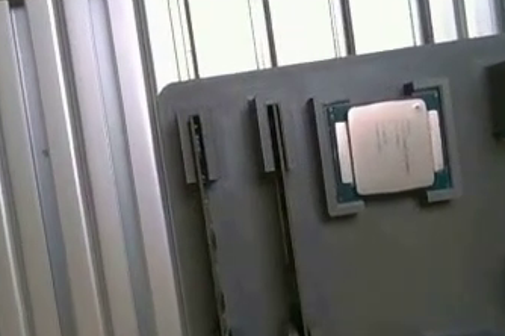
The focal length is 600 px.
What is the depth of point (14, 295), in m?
0.305
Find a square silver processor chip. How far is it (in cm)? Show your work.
Location: (392, 158)
Opposite edges: (386, 101), (397, 191)
Apparent size = sqrt((397 - 386)^2 + (191 - 101)^2) = 91 px
True size ≈ 4.2 cm
Depth = focal length * true size / apparent size = 600 * 4.2 / 91 = 27.7 cm
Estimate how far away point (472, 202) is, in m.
0.291
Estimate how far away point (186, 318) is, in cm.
30.3
